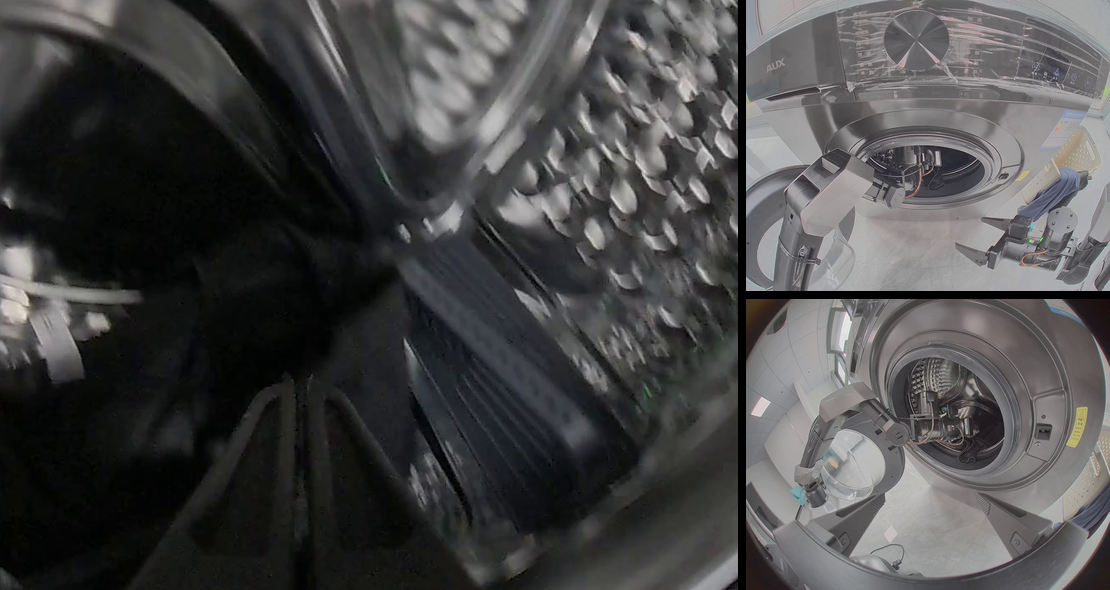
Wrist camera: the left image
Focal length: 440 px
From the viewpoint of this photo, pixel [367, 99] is 19.3 centimeters away.
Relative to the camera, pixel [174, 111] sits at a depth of 15.5 centimeters.
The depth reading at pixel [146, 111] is 15.1 centimeters.
